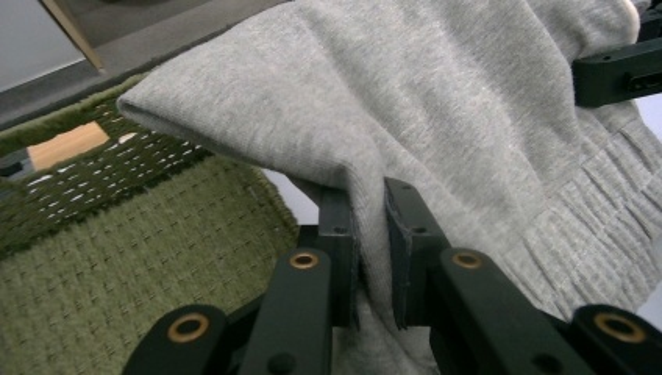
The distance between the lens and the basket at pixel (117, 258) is 12.3 inches.
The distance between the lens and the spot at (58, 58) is 46.9 inches.
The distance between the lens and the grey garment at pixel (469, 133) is 4.8 inches.
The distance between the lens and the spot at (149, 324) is 11.2 inches.
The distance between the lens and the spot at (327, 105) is 3.6 inches.
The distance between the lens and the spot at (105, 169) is 12.3 inches.
